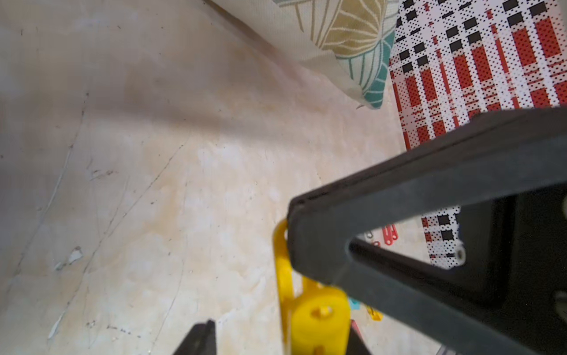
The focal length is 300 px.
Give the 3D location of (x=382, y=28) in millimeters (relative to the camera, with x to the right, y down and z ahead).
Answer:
(86, -122, 260)

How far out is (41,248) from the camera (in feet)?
0.472

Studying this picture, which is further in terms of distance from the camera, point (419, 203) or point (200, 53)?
point (200, 53)

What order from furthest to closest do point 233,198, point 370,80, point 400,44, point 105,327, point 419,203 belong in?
point 400,44
point 370,80
point 233,198
point 105,327
point 419,203

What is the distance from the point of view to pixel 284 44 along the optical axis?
250mm

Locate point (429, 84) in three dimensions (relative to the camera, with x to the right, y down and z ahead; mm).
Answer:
(329, -198, 684)

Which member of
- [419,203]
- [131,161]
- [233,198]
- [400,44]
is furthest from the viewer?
[400,44]

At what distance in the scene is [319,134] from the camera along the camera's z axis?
1.236 feet

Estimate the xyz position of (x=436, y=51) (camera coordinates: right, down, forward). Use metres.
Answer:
(0.341, -0.264, 0.676)

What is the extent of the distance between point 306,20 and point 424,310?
0.664 ft

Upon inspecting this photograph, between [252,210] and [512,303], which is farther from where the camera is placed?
[252,210]

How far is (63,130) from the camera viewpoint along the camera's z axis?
0.526 ft

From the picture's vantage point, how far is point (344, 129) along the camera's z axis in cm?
43.6

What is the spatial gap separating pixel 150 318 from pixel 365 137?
0.406 metres

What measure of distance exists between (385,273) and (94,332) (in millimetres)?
158

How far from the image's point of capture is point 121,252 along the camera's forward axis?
0.173 m

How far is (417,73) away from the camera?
0.701 m

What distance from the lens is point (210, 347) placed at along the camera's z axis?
0.093m

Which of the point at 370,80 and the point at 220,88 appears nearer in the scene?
the point at 220,88

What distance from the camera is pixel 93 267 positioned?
6.31 inches

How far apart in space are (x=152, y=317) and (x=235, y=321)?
0.067m

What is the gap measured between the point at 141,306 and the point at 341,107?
361mm

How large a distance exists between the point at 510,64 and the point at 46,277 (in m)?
0.760
